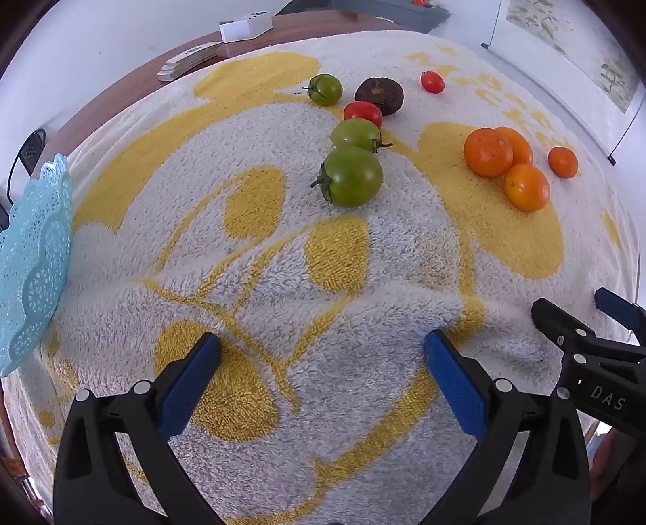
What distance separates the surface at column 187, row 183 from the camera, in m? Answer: 0.151 meters
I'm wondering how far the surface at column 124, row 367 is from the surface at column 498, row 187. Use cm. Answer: 27.9 centimeters
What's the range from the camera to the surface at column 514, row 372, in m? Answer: 0.095 meters
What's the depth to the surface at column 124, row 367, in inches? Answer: 4.0 inches
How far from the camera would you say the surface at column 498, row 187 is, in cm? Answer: 14.7 centimeters
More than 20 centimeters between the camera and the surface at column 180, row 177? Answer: no
